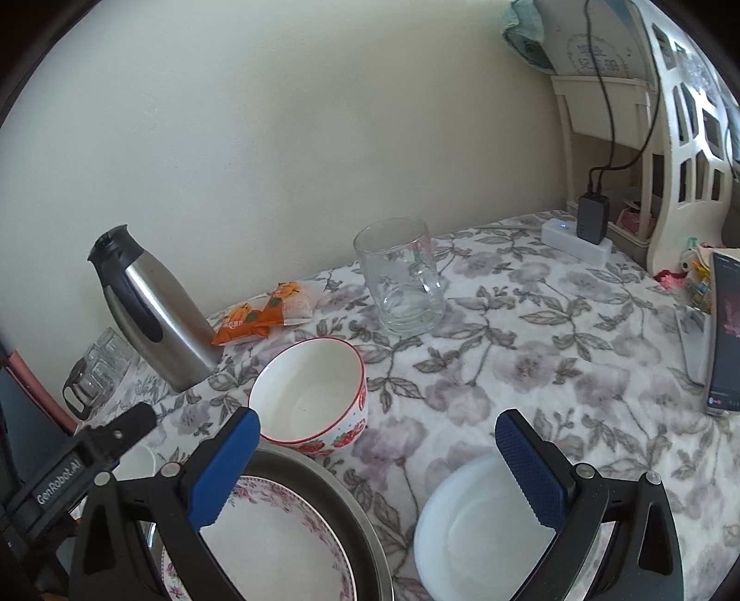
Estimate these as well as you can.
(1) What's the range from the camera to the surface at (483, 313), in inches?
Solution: The camera is 12.3 in from the surface at (483, 313).
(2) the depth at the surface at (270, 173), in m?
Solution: The depth is 0.413 m.
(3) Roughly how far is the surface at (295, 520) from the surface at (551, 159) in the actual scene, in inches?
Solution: It comes to 26.9 in.
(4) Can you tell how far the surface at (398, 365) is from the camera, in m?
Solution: I'd say 0.294 m.
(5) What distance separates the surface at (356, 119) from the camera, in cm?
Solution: Maybe 37.5 cm.
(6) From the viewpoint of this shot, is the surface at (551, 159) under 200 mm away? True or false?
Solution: False
